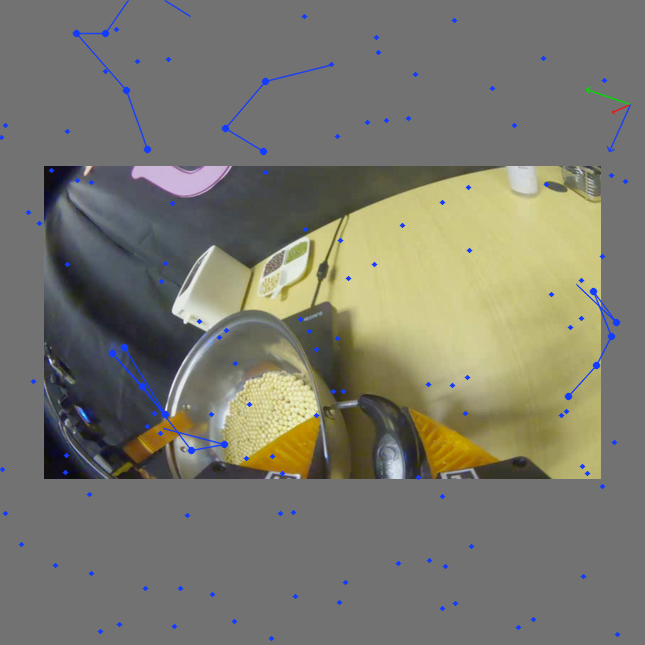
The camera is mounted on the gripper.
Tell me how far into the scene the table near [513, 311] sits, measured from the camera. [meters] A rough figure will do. 0.20 m
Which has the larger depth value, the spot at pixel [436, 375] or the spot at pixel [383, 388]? The spot at pixel [383, 388]
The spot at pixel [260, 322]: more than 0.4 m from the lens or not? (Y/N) N
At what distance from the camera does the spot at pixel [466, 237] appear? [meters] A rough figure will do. 0.29 m
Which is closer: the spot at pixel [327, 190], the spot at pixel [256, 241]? The spot at pixel [327, 190]
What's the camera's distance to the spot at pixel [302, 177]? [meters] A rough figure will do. 0.41 m
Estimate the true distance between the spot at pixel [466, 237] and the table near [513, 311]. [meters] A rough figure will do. 0.17 m
